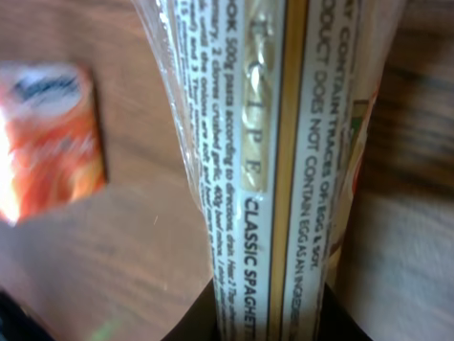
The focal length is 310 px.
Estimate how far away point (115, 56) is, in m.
0.158
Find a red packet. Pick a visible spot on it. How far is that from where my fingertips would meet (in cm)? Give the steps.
Where the fingertips would meet: at (271, 284), depth ≈ 9.5 cm
Red packet: at (32, 104), depth ≈ 14.8 cm
Forward = object depth − fingertip depth = 14.8 − 9.5 = 5.3 cm
Right of the fingertips ≈ -11.6 cm
Down from the fingertips ≈ -6.6 cm
Total distance = √(forward² + right² + down²) = √(5.3² + (-11.6)² + (-6.6)²) = 14.4 cm
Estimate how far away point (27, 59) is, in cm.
20.0
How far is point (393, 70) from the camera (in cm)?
9.8
